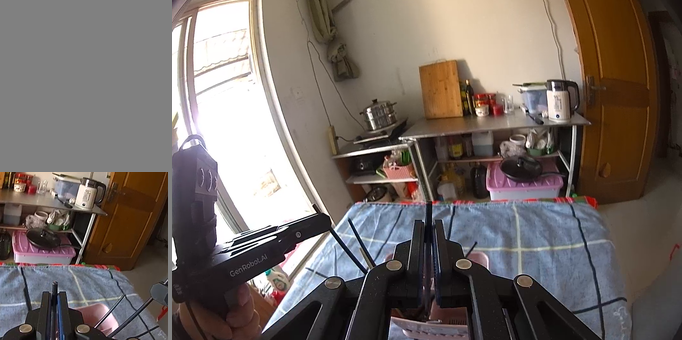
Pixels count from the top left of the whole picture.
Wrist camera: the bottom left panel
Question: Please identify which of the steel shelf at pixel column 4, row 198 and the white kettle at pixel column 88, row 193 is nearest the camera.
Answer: steel shelf

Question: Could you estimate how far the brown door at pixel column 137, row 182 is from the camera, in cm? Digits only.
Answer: 137.7

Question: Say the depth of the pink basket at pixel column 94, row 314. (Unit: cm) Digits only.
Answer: 30.4

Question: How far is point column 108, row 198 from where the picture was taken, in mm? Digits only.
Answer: 1367

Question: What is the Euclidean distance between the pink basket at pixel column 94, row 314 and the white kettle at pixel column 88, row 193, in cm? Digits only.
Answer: 103.5

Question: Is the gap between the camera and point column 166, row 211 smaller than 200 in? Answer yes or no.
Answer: Yes.

